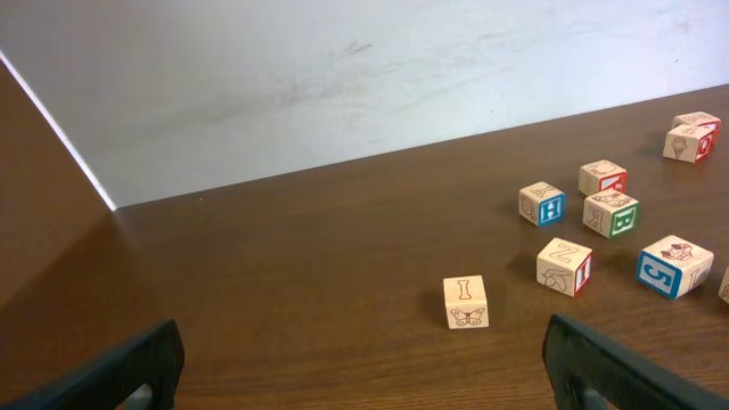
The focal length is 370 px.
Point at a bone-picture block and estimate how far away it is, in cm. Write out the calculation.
Pixel: (467, 308)
Opposite edges: (463, 276), (468, 327)
Apparent size = sqrt((468 - 463)^2 + (327 - 276)^2) = 51 px
Actual size: about 3.9 cm
Depth = focal length * actual size / apparent size = 370 * 3.9 / 51 = 28.3 cm
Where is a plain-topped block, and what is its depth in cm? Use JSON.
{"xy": [604, 175], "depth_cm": 36.9}
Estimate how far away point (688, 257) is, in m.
0.26
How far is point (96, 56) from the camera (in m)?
0.56
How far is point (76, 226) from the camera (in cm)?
62.0
